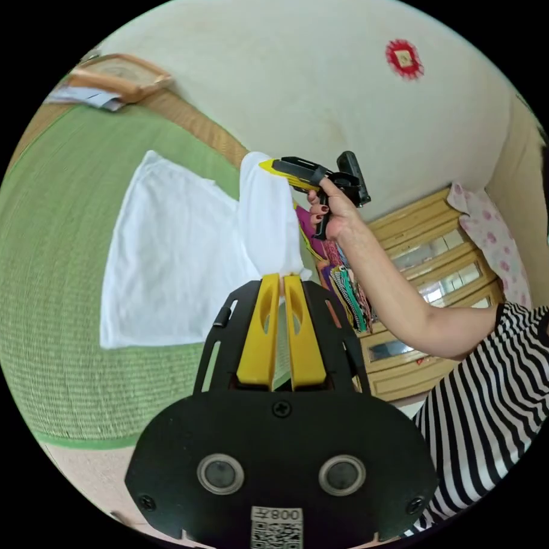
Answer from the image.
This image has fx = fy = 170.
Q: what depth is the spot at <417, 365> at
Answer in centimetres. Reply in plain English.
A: From the viewpoint of this photo, the spot at <417, 365> is 111.5 centimeters away.
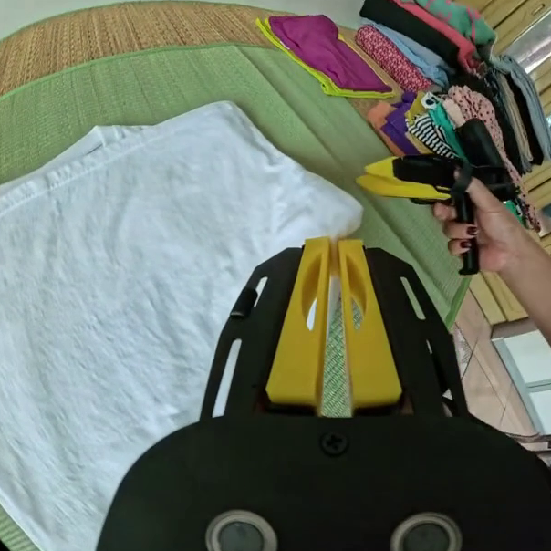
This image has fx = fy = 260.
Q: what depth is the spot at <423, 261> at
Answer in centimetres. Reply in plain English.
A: From the viewpoint of this photo, the spot at <423, 261> is 40.6 centimeters away.
